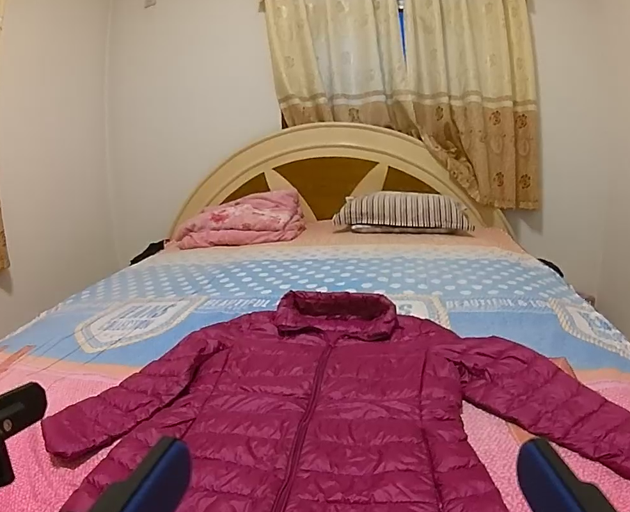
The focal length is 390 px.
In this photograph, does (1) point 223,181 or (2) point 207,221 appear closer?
(2) point 207,221

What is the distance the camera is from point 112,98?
2288mm

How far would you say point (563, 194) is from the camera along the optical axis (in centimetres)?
186.3

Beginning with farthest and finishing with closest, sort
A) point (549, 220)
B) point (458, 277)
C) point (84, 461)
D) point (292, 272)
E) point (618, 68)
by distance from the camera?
1. point (549, 220)
2. point (618, 68)
3. point (292, 272)
4. point (458, 277)
5. point (84, 461)

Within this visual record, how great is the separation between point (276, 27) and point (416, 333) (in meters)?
1.986

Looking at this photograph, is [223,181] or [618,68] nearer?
[618,68]

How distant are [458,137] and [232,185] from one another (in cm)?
127.1

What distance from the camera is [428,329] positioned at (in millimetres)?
689

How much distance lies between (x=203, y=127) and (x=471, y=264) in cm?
175.7

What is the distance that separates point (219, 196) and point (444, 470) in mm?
2093

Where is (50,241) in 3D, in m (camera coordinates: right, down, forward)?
(-1.516, -0.155, 1.880)

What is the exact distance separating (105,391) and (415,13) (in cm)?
217.6

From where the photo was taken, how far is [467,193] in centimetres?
193.7

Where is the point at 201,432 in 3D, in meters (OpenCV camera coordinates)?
(-0.146, 0.212, 0.435)

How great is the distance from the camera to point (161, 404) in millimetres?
512

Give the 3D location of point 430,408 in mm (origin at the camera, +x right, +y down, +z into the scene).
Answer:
(147, 192, 457)

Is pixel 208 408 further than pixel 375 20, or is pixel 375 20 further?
pixel 375 20

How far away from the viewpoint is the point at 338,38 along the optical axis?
194.3 cm

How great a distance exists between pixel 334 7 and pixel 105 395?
7.056 ft

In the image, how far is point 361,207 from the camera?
1.808 meters

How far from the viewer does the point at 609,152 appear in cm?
165.8

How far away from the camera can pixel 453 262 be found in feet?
4.008

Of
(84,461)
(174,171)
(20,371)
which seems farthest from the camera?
(174,171)
